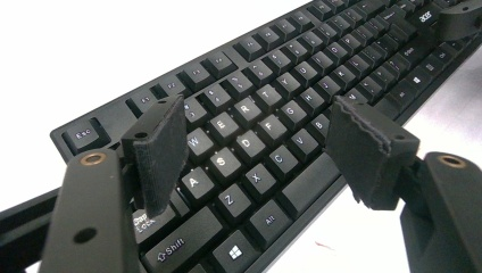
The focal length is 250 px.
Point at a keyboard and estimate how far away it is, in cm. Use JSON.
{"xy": [355, 49], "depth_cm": 19.6}
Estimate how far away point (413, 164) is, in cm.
6.7
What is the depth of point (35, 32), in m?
0.184
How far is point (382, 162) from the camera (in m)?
0.069
